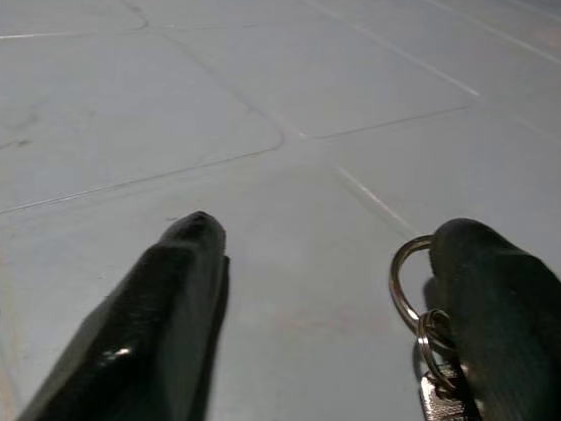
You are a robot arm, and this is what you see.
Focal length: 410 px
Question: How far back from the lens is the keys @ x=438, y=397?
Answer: roughly 90 mm

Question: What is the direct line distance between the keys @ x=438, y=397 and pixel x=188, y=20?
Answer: roughly 230 mm

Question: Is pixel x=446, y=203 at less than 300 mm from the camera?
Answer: yes

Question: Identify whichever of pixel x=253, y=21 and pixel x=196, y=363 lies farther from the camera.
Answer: pixel x=253, y=21

